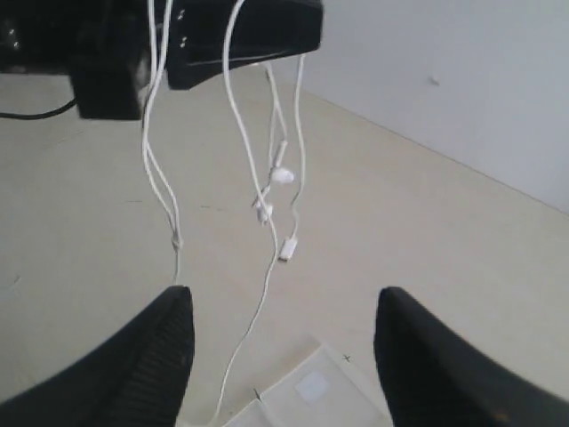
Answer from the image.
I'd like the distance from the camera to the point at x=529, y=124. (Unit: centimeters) 59.9
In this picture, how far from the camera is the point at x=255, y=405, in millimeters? 461
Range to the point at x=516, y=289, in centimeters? 54.7
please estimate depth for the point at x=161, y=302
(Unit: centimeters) 10.4
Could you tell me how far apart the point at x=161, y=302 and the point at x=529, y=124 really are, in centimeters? 62.5
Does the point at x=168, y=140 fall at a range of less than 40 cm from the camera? no
